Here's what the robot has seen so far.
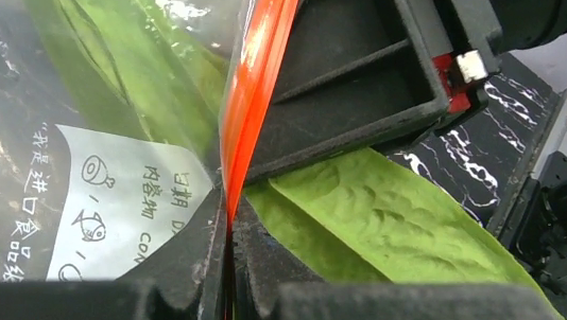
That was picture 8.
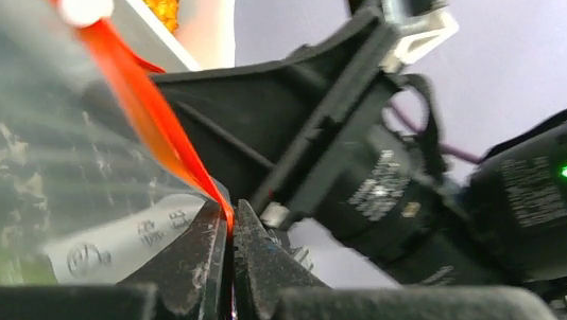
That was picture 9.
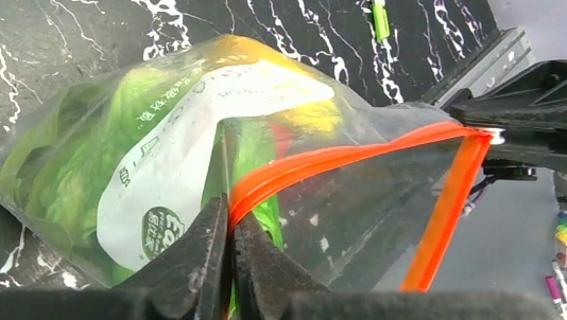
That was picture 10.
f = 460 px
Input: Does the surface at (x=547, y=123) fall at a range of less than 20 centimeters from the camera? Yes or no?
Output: No.
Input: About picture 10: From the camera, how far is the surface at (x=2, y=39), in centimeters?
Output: 32
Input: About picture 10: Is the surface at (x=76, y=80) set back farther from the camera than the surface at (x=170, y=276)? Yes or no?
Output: Yes.
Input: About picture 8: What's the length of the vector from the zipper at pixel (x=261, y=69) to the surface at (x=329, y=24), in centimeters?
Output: 4
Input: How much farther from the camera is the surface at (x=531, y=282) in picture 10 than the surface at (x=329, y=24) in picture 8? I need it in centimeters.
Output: 60
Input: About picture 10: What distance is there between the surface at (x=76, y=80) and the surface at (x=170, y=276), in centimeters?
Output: 31
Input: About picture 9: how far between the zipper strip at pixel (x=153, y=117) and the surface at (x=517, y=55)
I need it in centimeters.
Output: 71
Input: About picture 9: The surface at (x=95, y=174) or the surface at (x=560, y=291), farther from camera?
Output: surface at (x=95, y=174)
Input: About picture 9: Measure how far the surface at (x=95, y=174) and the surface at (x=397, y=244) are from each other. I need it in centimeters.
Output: 25
